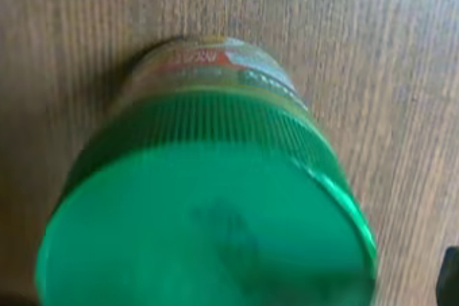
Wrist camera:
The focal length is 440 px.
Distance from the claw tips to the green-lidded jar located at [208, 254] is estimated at 1.6cm.
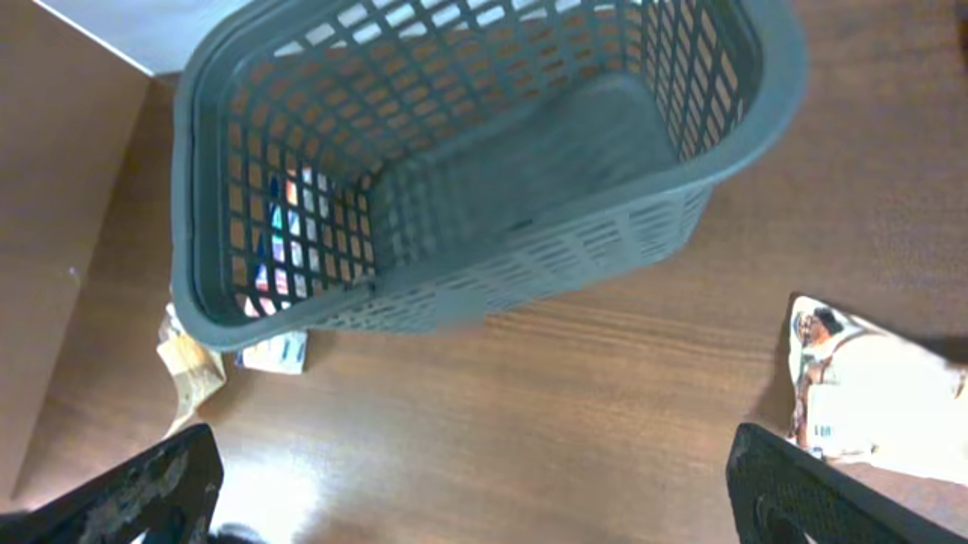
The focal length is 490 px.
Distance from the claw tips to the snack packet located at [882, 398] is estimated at 44.6cm.
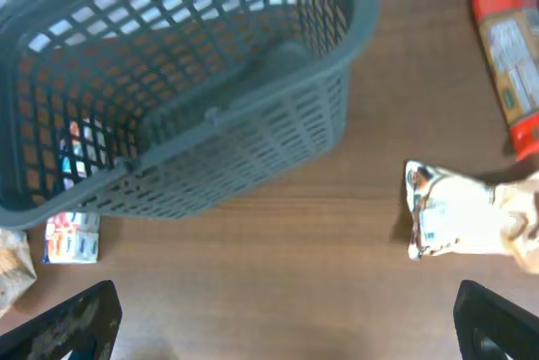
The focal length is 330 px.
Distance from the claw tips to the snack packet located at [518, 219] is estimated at 43.5cm.
